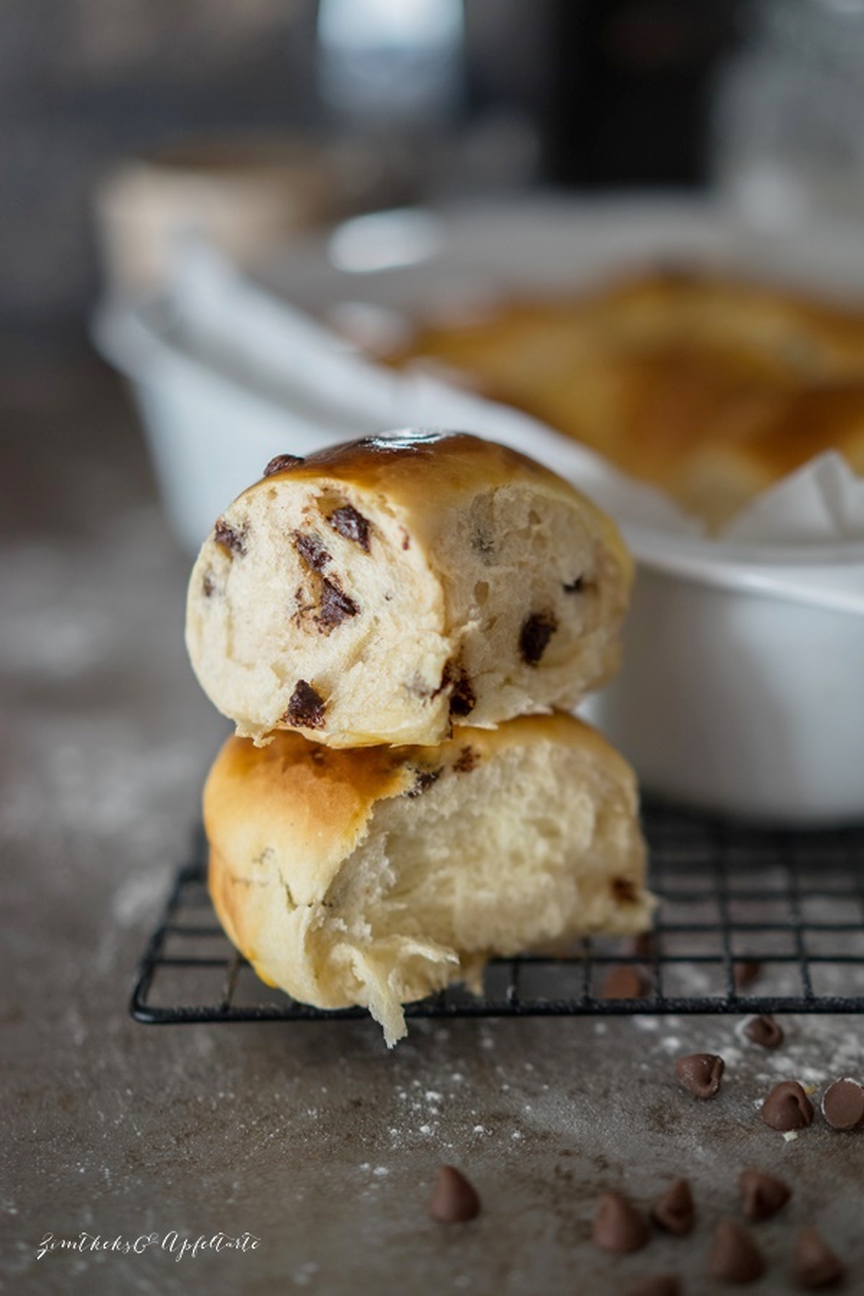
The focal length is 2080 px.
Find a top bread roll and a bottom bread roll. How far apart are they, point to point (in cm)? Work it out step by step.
Top bread roll: pixel (403, 592), depth ≈ 33.9 cm
Bottom bread roll: pixel (421, 857), depth ≈ 35.9 cm
Offset in the image plane ≈ 4.5 cm
Depth offset = 35.9 - 33.9 = 2.0 cm
Straight-line distance = √(offset in the image plane² + depth offset²) = √(4.5² + 2.0²) = 4.9 cm
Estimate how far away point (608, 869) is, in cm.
37.3
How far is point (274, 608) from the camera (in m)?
0.349
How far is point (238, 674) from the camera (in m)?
0.354
